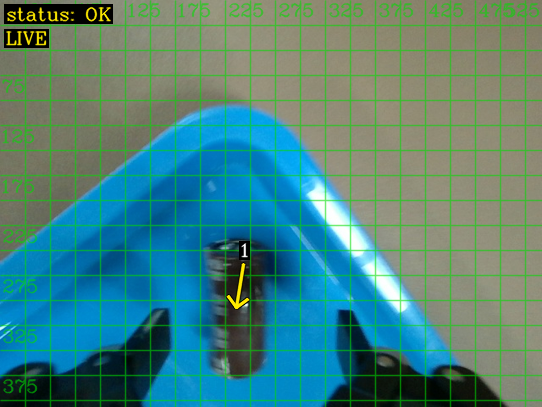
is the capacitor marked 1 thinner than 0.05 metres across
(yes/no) yes
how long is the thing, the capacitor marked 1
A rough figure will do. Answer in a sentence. Along its longest axis, the capacitor marked 1 measures 0.06 metres.
